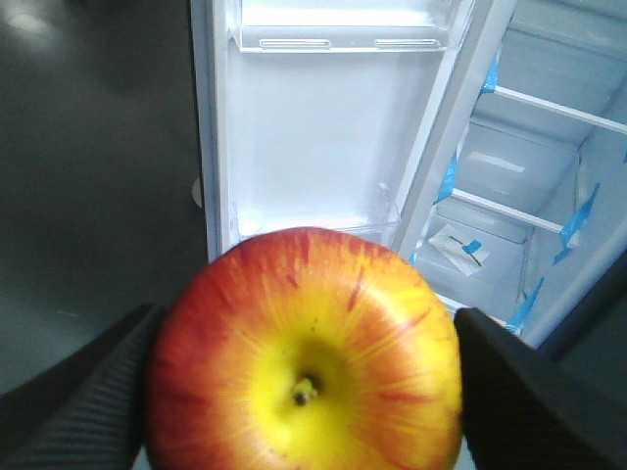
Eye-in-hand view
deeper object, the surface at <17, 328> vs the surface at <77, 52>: the surface at <77, 52>
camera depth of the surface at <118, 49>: 257 cm
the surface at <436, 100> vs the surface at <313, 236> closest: the surface at <313, 236>
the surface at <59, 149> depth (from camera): 198 cm
